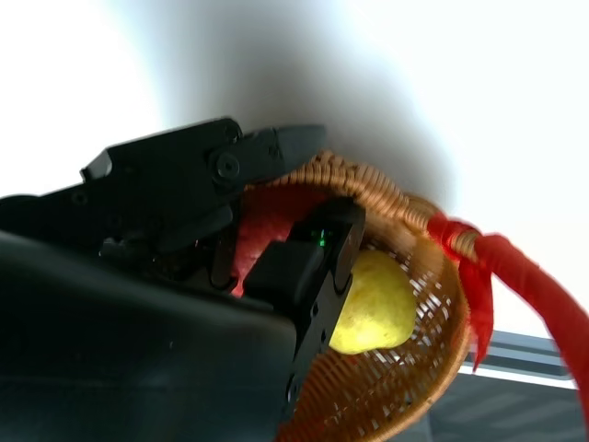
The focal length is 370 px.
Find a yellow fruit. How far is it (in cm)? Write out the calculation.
Location: (377, 318)
Edges: (367, 350), (394, 261)
Apparent span = √((394 − 367)² + (350 − 261)²) = 93 px
Real span ≈ 4.8 cm
Depth = focal length × real span / apparent span = 370 × 4.8 / 93 = 19.1 cm
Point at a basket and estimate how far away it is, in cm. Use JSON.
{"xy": [364, 396], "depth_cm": 22.3}
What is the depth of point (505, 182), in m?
0.228
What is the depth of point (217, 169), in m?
0.086
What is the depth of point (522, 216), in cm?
25.0
